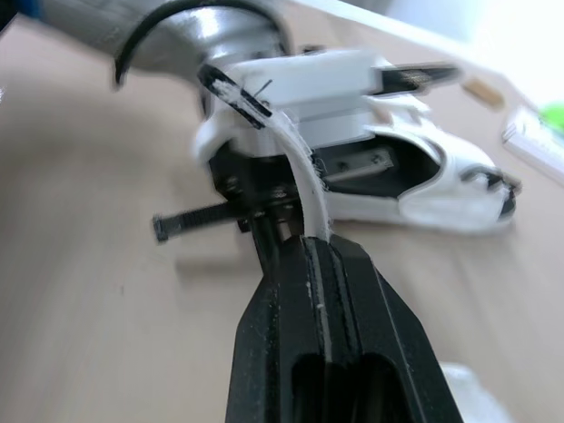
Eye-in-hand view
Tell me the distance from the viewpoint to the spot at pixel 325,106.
about 10.7 centimeters
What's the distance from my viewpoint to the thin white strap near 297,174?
about 9.9 centimeters
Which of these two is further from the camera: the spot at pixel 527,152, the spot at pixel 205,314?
the spot at pixel 527,152
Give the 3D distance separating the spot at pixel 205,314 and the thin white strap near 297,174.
about 10.8 centimeters
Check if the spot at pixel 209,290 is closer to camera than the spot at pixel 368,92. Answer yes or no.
no
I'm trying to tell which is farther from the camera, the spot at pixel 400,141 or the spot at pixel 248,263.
the spot at pixel 400,141
